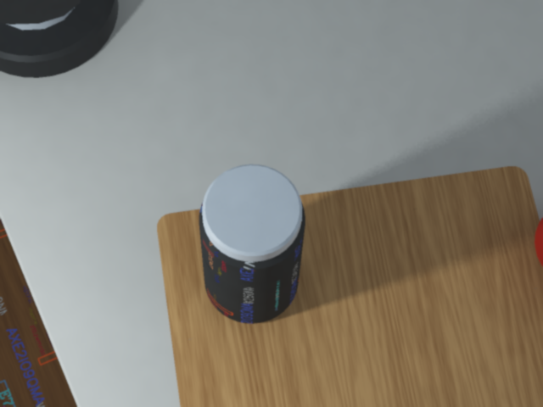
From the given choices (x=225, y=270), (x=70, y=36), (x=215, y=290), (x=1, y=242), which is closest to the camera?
(x=225, y=270)

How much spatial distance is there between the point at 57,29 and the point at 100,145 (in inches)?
4.20

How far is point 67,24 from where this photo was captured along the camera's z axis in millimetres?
1049

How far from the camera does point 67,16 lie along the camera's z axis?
1.052 m

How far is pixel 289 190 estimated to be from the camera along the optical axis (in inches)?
33.97

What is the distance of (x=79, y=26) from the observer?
104.8 cm

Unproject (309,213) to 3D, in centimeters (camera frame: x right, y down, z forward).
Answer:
(3.2, 0.8, 102.1)

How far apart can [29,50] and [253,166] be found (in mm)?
276

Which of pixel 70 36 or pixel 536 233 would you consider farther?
pixel 70 36

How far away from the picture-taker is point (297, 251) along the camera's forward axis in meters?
0.880

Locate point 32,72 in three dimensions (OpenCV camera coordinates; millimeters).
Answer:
(-206, -113, 1054)

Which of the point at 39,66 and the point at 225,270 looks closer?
the point at 225,270

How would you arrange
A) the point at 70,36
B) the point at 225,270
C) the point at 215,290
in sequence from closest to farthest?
1. the point at 225,270
2. the point at 215,290
3. the point at 70,36

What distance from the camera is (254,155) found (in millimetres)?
1042

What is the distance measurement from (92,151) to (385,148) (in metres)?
0.250

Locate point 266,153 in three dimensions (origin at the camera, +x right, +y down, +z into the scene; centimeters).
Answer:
(-0.4, -4.3, 104.3)

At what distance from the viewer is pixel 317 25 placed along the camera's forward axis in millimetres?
1094

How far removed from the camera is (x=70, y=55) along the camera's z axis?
41.20 inches

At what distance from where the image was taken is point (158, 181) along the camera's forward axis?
1.031 meters

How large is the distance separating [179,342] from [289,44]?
0.950ft

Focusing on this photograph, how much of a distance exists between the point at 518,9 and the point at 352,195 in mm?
242

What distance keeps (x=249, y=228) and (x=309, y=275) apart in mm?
161
